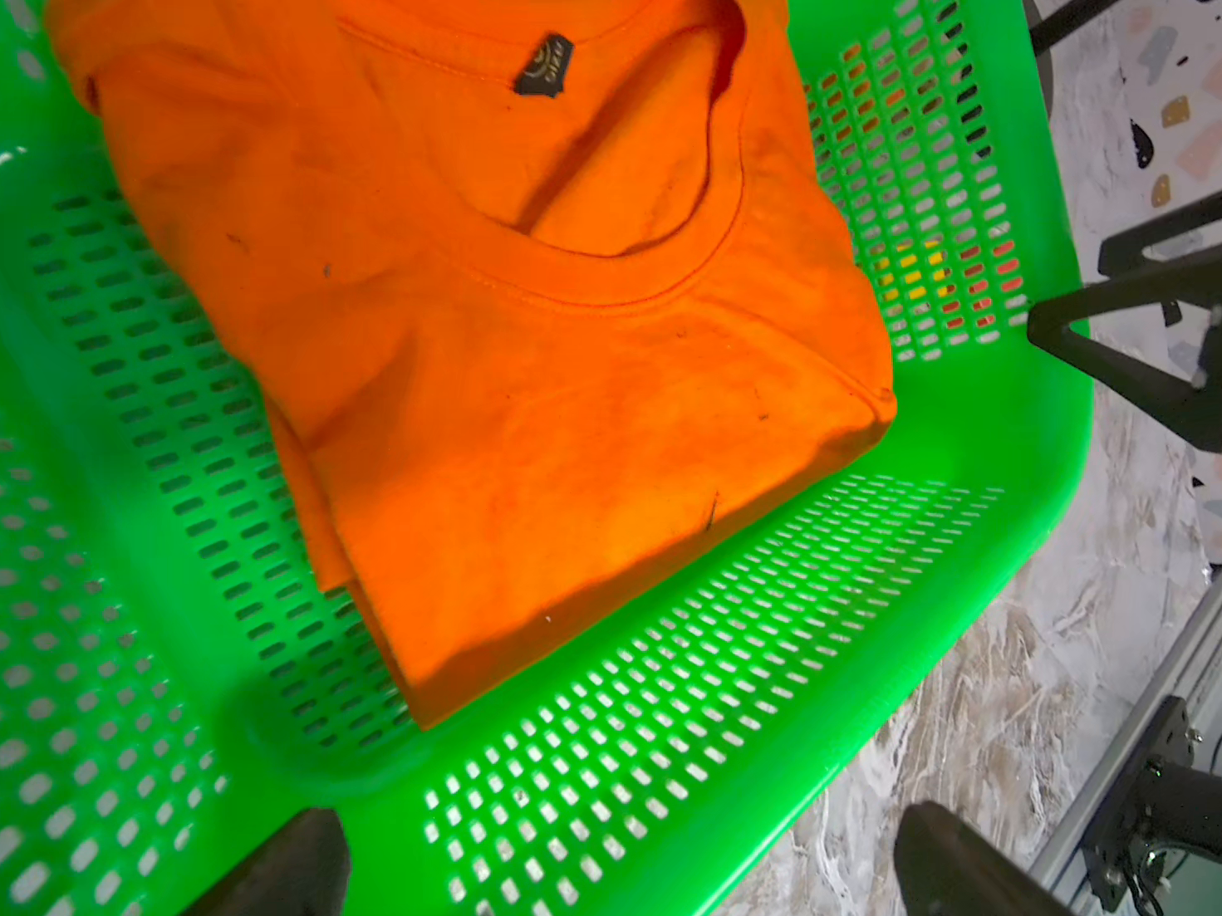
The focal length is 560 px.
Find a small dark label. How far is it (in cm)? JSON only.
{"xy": [545, 64], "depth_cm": 18.0}
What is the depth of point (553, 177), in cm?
18.5
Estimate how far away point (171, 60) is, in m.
0.125
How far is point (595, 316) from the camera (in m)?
0.183
